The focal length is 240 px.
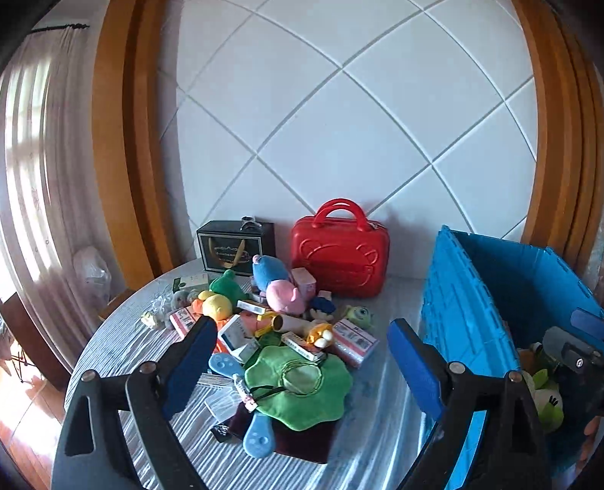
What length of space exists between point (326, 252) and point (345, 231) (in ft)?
0.25

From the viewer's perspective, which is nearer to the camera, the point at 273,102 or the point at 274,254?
the point at 273,102

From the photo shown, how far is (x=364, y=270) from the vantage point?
59.9 centimetres

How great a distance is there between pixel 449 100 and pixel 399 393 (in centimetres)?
78.7

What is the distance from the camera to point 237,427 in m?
0.30

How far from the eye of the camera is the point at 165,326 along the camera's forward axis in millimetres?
566

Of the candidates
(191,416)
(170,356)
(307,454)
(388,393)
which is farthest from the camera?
(388,393)

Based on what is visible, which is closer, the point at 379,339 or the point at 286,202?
the point at 379,339

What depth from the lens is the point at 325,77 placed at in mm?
538

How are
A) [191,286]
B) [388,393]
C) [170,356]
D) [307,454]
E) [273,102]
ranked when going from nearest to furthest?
[170,356] < [307,454] < [388,393] < [273,102] < [191,286]

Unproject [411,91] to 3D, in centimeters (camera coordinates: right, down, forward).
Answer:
(31.0, -44.3, 51.1)

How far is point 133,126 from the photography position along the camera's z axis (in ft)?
1.96

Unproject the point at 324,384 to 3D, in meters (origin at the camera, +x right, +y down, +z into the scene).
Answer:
(0.043, 0.265, 0.390)

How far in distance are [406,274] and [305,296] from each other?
1.331ft

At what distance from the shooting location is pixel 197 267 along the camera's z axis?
2.833ft

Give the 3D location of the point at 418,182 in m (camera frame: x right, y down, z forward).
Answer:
(0.350, -0.190, 0.627)

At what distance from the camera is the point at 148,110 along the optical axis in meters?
0.59

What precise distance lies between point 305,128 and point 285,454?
0.76 metres

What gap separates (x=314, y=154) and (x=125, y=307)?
0.80 meters

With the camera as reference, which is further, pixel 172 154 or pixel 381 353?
pixel 172 154

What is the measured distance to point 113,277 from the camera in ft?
3.49

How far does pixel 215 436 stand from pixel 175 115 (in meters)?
0.91

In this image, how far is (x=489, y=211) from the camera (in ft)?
2.00
